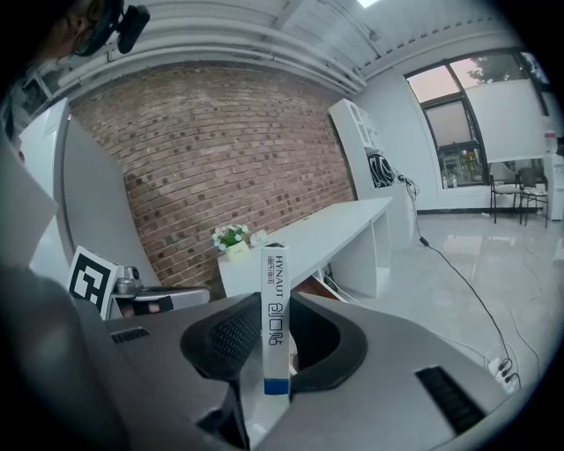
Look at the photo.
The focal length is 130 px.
Query: How far does the camera sit from pixel (236, 130), in inches? A rough figure will do. Leave out the unit.
Result: 33
Query: Does this frame include the flat white-and-blue cardboard bandage box? Return a boolean.
Result: True
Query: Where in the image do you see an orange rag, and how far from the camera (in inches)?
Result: No orange rag in view
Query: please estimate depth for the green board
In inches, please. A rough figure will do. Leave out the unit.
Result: Not in frame
